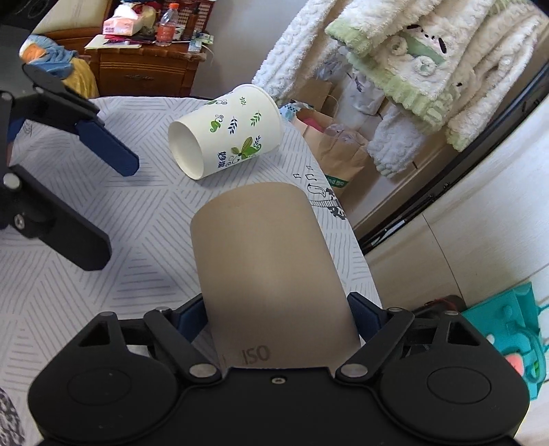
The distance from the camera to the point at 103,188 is 17 cm.
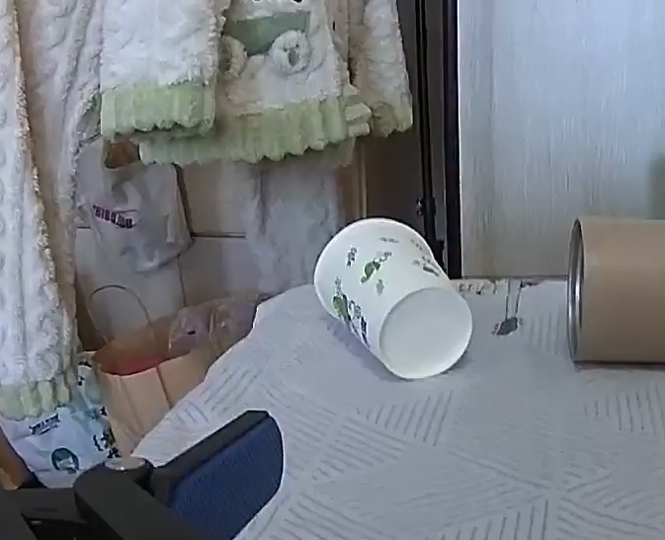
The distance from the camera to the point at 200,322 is 116 cm.
